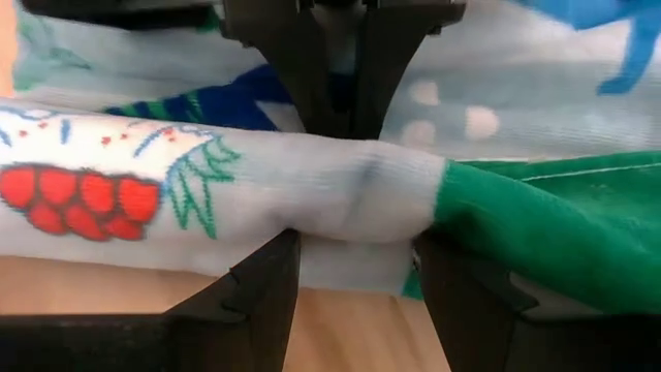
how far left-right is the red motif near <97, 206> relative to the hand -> left by 0.082 m
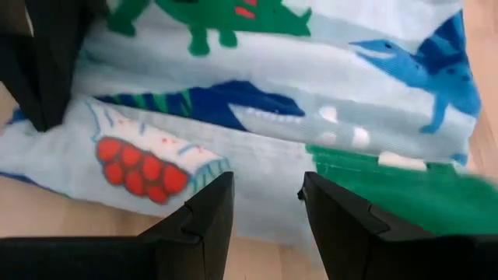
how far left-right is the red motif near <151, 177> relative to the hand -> left by 0.064 m
